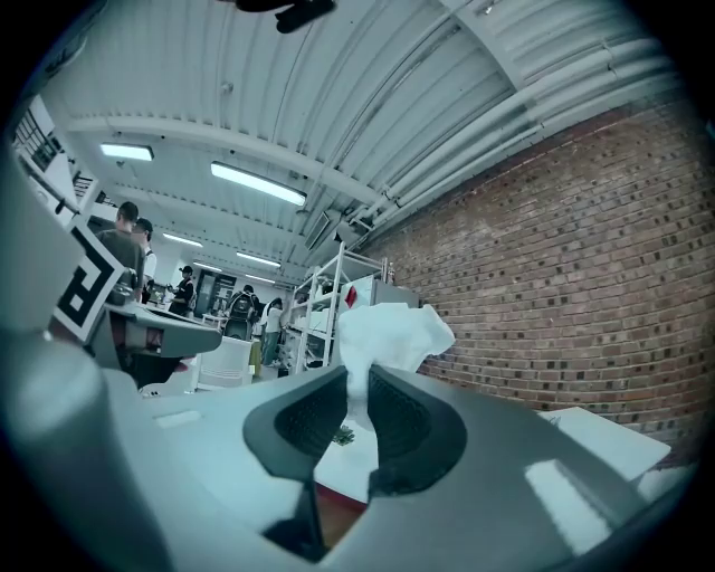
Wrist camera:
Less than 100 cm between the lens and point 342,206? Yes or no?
No

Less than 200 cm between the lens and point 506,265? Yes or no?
Yes

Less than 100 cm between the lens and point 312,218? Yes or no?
No

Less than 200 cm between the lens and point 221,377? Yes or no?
Yes

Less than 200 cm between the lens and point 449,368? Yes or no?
Yes

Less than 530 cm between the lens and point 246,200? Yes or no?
Yes

